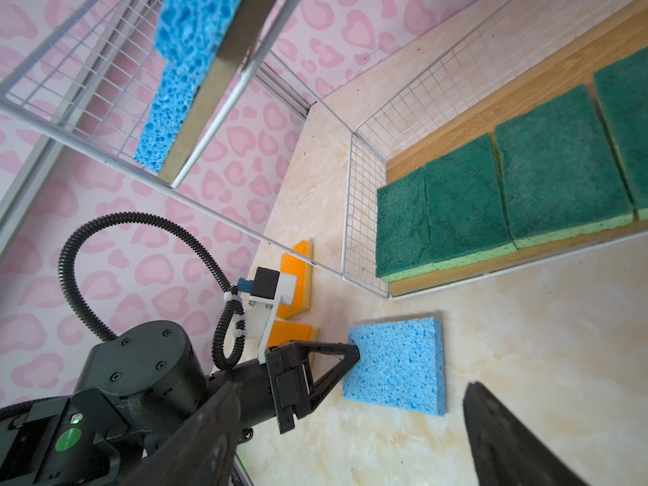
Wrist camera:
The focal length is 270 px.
Seen from the camera, does reaching the orange sponge seen at (286, 331) from its right put the hand between the green sponge seen at (564, 188) and the orange sponge seen at (286, 331)?

yes

A list of the two items meant to run from left to right was accidentally written right to left. Which item heads that mistaken list, the orange sponge seen at (286, 331) or the green sponge seen at (564, 188)?

the green sponge

In a left-right flipped copy of this image, is the light blue sponge seen at (194, 22) to the left or right of the gripper?

right

If the photo is cropped starting at the lower edge, would the orange sponge seen at (286, 331) be removed before the light blue sponge seen at (194, 22)?

yes

